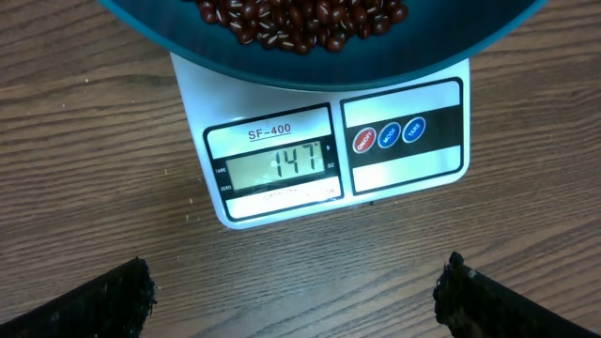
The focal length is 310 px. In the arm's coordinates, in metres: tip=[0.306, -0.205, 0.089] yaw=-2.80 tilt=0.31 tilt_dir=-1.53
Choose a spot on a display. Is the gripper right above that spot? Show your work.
Display: pixel (285, 163)
Going straight down, the gripper lands at: (287, 204)
Offset right in the image: about -0.001 m
Offset up in the image: about 0.024 m
Image right, in the arm's axes = (cos(yaw), sin(yaw)) = (cos(-2.80), sin(-2.80)) = (-0.942, -0.335)
Image up, in the arm's axes = (-sin(yaw), cos(yaw)) = (0.335, -0.942)
Move = offset right * image right + offset up * image up = -0.001 * (-0.942, -0.335) + 0.024 * (0.335, -0.942) = (0.009, -0.022) m
Goal = tip + move = (0.306, -0.205) + (0.009, -0.022) = (0.315, -0.227) m
Length of the move = sqrt(0.009^2 + (-0.022)^2) = 0.024 m
Lined up (within 0.02 m)? 0.024 >= 0.02, so no
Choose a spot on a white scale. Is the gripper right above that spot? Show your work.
White scale: pixel (307, 153)
Going straight down, the gripper lands at: (287, 204)
Offset right in the image: about 0.011 m
Offset up in the image: about 0.030 m
Image right, in the arm's axes = (cos(yaw), sin(yaw)) = (cos(-2.80), sin(-2.80)) = (-0.942, -0.335)
Image up, in the arm's axes = (-sin(yaw), cos(yaw)) = (0.335, -0.942)
Move = offset right * image right + offset up * image up = 0.011 * (-0.942, -0.335) + 0.030 * (0.335, -0.942) = (0.000, -0.032) m
Goal = tip + move = (0.306, -0.205) + (0.000, -0.032) = (0.306, -0.237) m
Length of the move = sqrt(0.000^2 + (-0.032)^2) = 0.032 m
Lined up (within 0.02 m)? 0.032 >= 0.02, so no
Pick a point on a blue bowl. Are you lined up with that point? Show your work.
Blue bowl: pixel (449, 28)
Going straight down, the gripper lands at: (287, 204)
Offset right in the image: about 0.053 m
Offset up in the image: about 0.081 m
Image right, in the arm's axes = (cos(yaw), sin(yaw)) = (cos(-2.80), sin(-2.80)) = (-0.942, -0.335)
Image up, in the arm's axes = (-sin(yaw), cos(yaw)) = (0.335, -0.942)
Move = offset right * image right + offset up * image up = 0.053 * (-0.942, -0.335) + 0.081 * (0.335, -0.942) = (-0.023, -0.094) m
Goal = tip + move = (0.306, -0.205) + (-0.023, -0.094) = (0.283, -0.299) m
Length of the move = sqrt((-0.023)^2 + (-0.094)^2) = 0.097 m
Lined up (within 0.02 m)? 0.097 >= 0.02, so no
